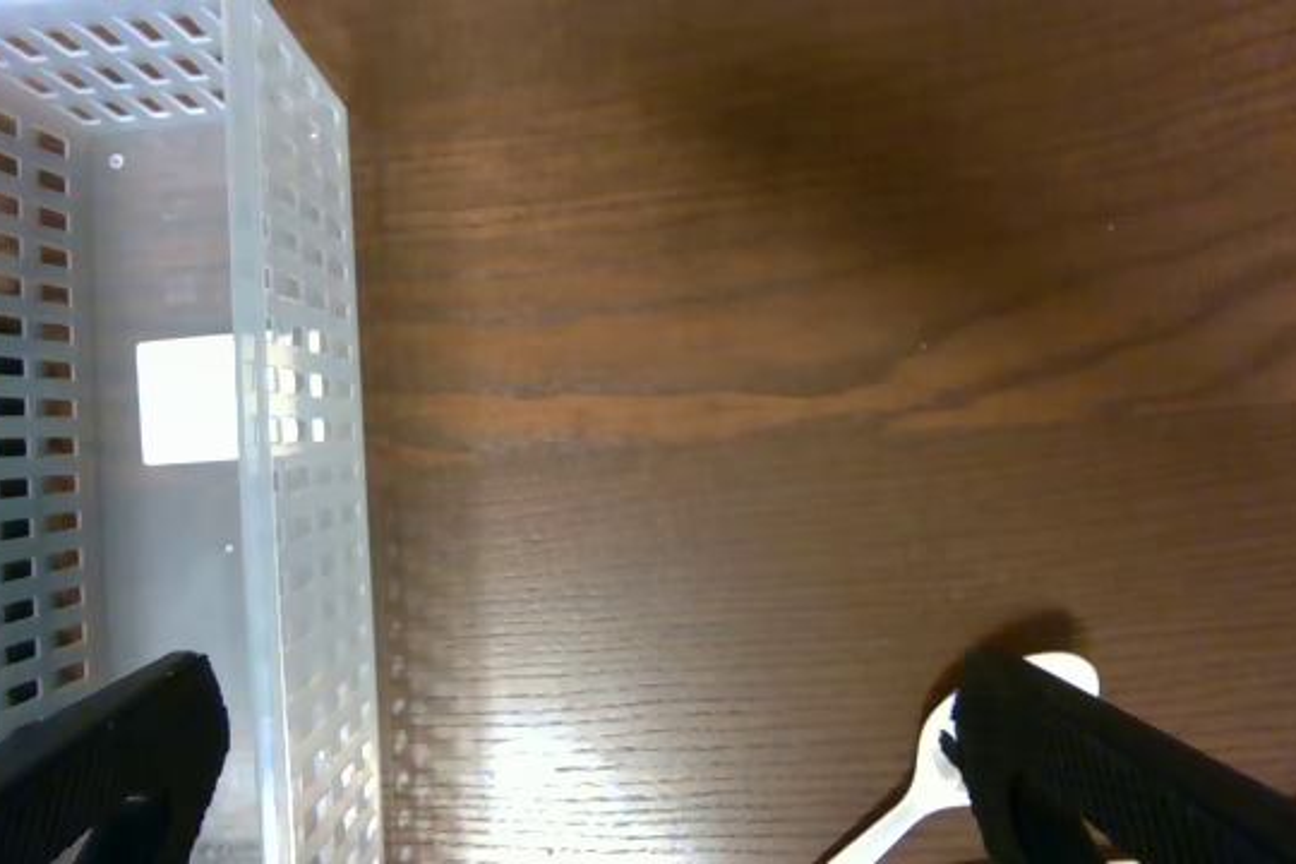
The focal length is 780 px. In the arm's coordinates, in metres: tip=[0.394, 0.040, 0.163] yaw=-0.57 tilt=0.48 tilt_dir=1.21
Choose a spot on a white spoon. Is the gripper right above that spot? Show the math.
White spoon: pixel (934, 793)
Spot straight below the gripper: (631, 550)
Error right in the picture ≈ 0.098 m
Error up in the picture ≈ -0.076 m
Picture right, in the arm's axes = (cos(yaw), sin(yaw)) = (cos(-0.57), sin(-0.57)) = (0.842, -0.540)
Picture up, in the arm's axes = (-sin(yaw), cos(yaw)) = (0.540, 0.842)
Move = error right × picture right + error up × picture up = 0.098 × (0.842, -0.540) + (-0.076) × (0.540, 0.842) = (0.041, -0.117) m
Goal = tip + move = (0.394, 0.040) + (0.041, -0.117) = (0.435, -0.077) m
Distance to move = √(0.041² + (-0.117)²) = 0.124 m
Lined up (within 0.02 m)? 0.124 ≥ 0.02, so no
